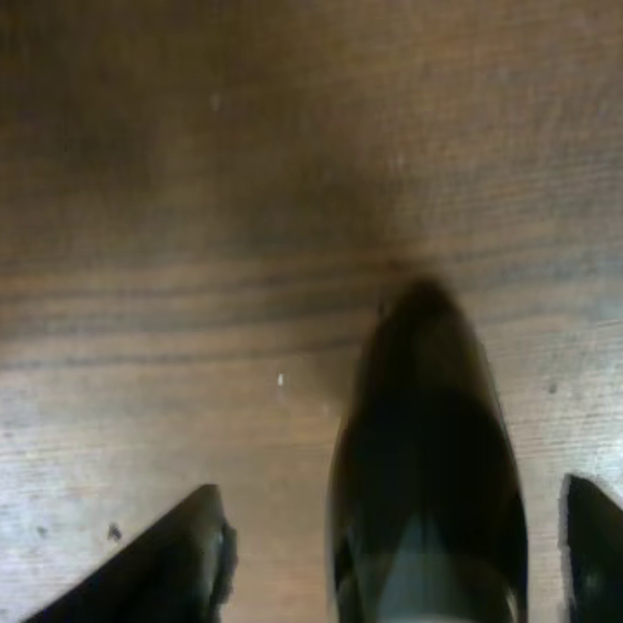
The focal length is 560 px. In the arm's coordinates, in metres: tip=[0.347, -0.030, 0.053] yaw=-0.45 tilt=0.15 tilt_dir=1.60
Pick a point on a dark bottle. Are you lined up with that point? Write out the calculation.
Dark bottle: pixel (428, 511)
Spot straight below the gripper: (387, 368)
Gap right in the image ≈ 0.009 m
Gap up in the image ≈ 0.011 m (measured parallel to the ground, though from here the point appears below the landing spot)
Image right, in the arm's axes = (cos(yaw), sin(yaw)) = (cos(-0.45), sin(-0.45)) = (0.900, -0.435)
Image up, in the arm's axes = (-sin(yaw), cos(yaw)) = (0.435, 0.900)
Move = gap right * image right + gap up * image up = 0.009 * (0.900, -0.435) + 0.011 * (0.435, 0.900) = (0.013, 0.006) m
Target = tip + move = (0.347, -0.030) + (0.013, 0.006) = (0.360, -0.024) m
Length of the move = sqrt(0.013^2 + 0.006^2) = 0.014 m
Lined up (within 0.02 m)? 0.014 < 0.02, so yes
